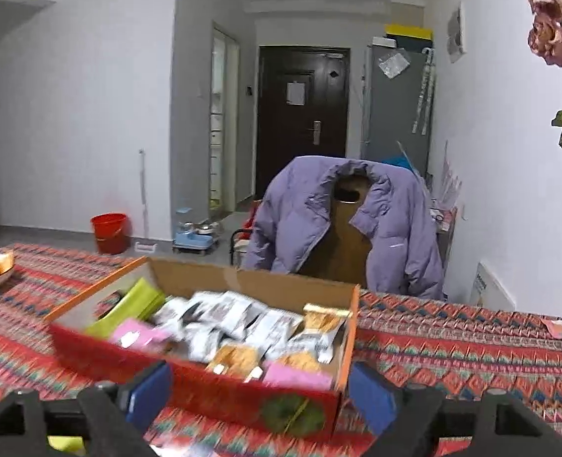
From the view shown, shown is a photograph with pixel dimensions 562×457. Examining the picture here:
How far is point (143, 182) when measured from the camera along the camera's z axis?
2.85 meters

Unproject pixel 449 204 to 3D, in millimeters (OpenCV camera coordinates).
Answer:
(971, -160, 1983)

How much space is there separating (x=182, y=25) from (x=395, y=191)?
2.44 meters

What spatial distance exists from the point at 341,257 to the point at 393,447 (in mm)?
1177

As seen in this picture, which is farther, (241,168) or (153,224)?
(241,168)

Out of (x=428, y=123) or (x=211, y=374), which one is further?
(x=428, y=123)

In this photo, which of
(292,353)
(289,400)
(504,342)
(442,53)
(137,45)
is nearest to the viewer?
(289,400)

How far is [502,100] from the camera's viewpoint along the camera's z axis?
1.20 metres

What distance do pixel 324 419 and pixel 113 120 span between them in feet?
10.00

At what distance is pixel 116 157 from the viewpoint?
2839mm

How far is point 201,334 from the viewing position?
0.43m

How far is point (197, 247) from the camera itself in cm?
287.4

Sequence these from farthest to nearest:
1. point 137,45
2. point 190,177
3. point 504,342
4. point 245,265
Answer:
point 190,177 > point 137,45 > point 245,265 > point 504,342

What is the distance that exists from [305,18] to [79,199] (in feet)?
11.25

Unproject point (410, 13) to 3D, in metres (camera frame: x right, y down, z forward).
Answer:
(1.272, -2.150, 3.027)

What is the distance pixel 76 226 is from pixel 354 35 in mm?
3857

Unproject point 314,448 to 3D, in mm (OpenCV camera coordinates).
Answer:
(32, 195, 288)

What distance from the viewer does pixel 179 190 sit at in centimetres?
301.3

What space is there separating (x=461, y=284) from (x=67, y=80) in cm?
337.5

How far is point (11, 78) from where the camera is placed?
2.83m

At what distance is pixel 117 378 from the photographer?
330 millimetres

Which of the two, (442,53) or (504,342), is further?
(442,53)

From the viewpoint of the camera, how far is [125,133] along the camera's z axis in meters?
2.77
